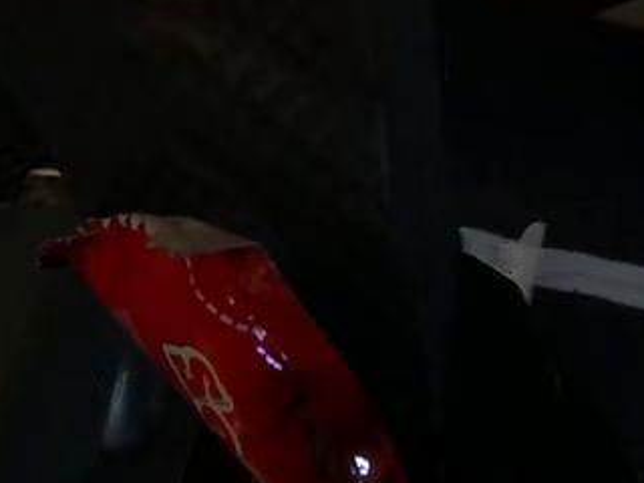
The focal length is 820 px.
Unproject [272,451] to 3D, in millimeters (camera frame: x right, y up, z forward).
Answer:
(-4, -15, 60)

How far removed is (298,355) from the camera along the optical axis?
5.9 cm

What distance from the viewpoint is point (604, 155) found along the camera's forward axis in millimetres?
618

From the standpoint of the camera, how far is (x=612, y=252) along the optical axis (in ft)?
2.053

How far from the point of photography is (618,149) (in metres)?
0.618

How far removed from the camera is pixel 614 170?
2.034 ft

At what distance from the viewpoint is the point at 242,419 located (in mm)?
60

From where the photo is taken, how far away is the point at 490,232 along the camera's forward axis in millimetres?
618

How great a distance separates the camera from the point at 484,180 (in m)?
0.612

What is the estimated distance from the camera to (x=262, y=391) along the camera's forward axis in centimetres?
5.9
